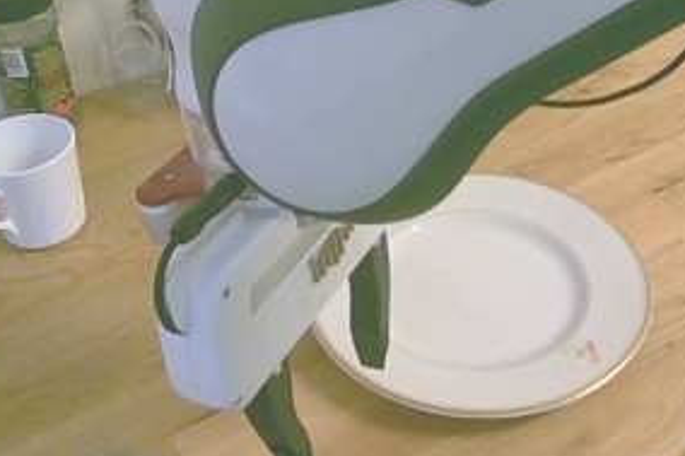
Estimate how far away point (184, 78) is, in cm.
41.7
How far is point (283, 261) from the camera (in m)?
0.450
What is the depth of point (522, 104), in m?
0.272
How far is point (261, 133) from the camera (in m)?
0.288
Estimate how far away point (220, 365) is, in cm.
41.3
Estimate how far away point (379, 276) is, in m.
0.556
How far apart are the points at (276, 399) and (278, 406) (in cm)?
0.7
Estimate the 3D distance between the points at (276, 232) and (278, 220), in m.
0.006
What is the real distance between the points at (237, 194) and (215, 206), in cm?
1.5
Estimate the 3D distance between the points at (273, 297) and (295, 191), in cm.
15.5
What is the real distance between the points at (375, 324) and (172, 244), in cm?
20.0
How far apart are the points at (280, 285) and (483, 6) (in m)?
0.228
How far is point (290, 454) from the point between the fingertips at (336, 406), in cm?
5.0
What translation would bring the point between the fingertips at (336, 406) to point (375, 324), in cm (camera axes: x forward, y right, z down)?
0.8, 2.3, -4.7
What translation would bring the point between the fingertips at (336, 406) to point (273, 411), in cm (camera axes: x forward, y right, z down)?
-7.1, -2.8, -1.6
